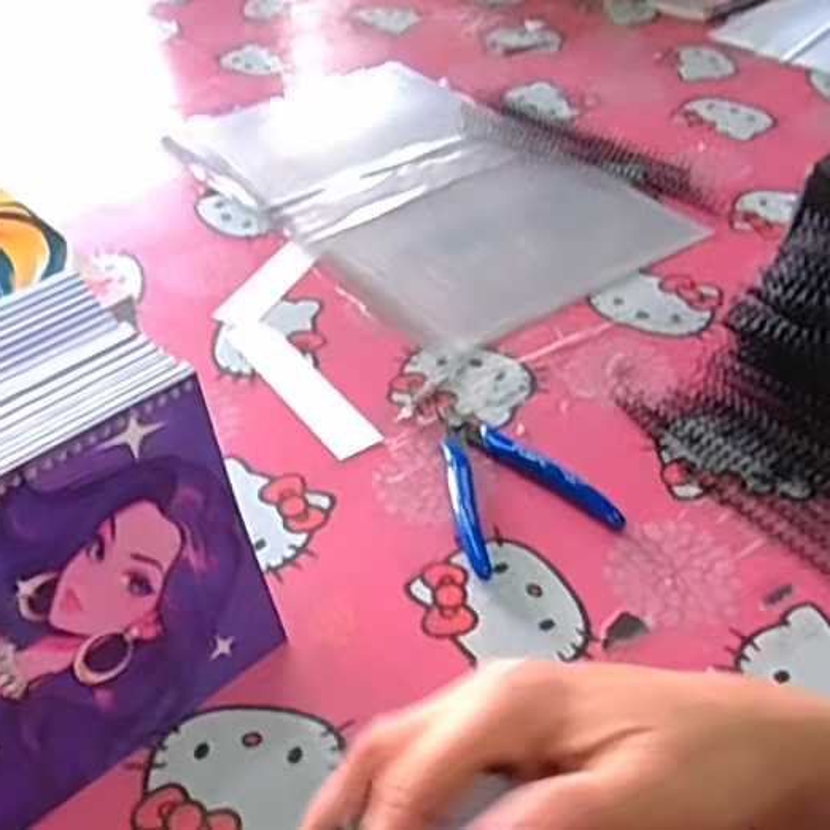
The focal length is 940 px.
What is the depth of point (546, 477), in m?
0.510
